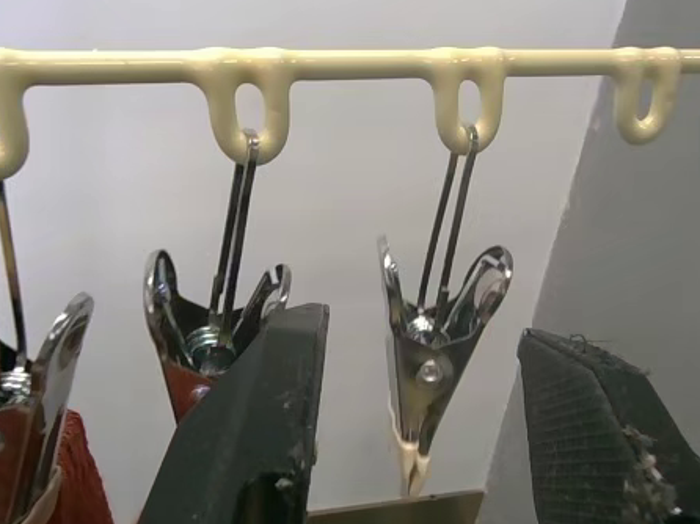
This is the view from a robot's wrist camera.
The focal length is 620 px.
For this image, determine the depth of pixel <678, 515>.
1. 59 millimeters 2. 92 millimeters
1. 59 millimeters
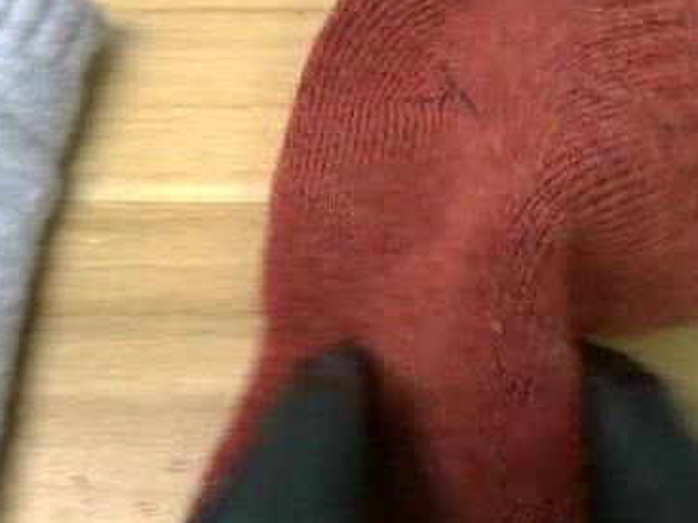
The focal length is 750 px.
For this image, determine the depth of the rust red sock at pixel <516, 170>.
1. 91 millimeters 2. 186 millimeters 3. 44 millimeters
1. 91 millimeters
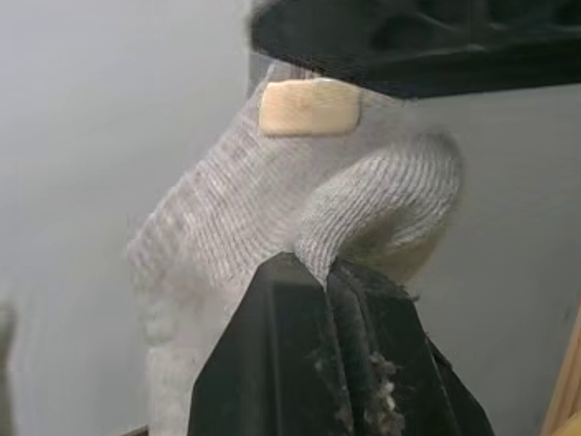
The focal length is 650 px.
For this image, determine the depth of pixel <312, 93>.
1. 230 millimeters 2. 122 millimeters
2. 122 millimeters
